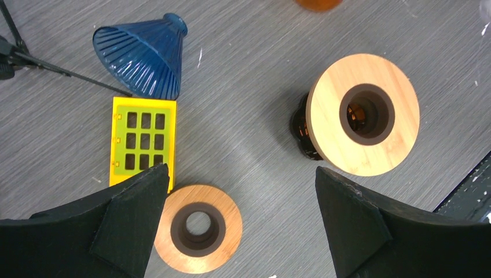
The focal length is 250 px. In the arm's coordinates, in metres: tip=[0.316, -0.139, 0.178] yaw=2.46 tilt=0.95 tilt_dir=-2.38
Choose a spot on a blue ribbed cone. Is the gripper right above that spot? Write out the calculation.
Blue ribbed cone: at (130, 57)
Where the gripper would land: (220, 164)
Gap right in the picture ~ -0.103 m
Gap up in the picture ~ 0.120 m
Picture right, in the arm's axes = (cos(yaw), sin(yaw)) = (cos(2.46), sin(2.46)) = (-0.777, 0.630)
Picture up, in the arm's axes = (-sin(yaw), cos(yaw)) = (-0.630, -0.777)
Move = gap right * picture right + gap up * picture up = -0.103 * (-0.777, 0.630) + 0.120 * (-0.630, -0.777) = (0.004, -0.158) m
New position = tip + move = (0.316, -0.139) + (0.004, -0.158) = (0.320, -0.297) m
Length of the move = sqrt(0.004**2 + (-0.158)**2) = 0.158 m
Lined up (within 0.02 m)? 0.158 >= 0.02, so no
